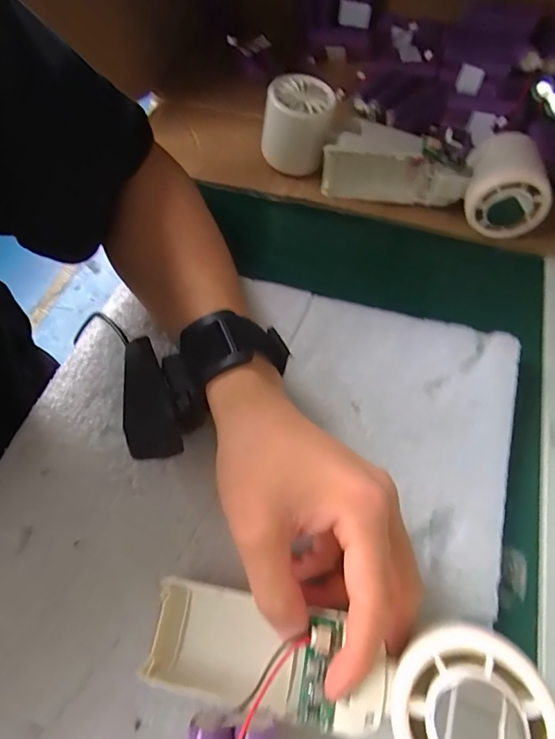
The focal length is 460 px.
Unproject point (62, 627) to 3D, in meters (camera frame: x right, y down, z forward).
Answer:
(-0.105, 0.127, 0.225)

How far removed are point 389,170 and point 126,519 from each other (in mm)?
307

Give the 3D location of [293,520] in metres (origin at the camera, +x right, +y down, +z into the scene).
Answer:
(0.007, 0.063, 0.192)

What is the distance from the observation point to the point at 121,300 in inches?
13.05

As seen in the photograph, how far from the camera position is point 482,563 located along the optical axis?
9.27 inches

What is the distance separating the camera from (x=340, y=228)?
1.260ft

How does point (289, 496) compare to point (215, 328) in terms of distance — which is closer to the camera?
point (289, 496)

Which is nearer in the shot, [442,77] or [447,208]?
[447,208]

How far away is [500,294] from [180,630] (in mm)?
317

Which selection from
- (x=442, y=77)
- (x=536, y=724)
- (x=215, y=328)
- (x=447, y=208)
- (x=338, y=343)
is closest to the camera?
(x=536, y=724)

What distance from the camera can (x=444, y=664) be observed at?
0.549ft

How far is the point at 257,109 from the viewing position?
42.3 cm

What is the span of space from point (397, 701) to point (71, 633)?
15.5 centimetres

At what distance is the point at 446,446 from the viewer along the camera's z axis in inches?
10.54

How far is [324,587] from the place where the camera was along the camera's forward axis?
223 millimetres

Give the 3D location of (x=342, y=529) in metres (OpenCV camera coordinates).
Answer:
(0.027, 0.066, 0.187)

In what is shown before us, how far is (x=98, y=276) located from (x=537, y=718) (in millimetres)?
1339

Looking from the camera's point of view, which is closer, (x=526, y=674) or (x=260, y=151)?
(x=526, y=674)

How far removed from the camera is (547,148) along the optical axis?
1.309ft

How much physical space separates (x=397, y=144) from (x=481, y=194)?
74mm

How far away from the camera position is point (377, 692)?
7.31 inches

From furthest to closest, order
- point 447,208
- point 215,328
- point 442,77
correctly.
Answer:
point 442,77
point 447,208
point 215,328

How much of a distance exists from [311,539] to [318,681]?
61mm
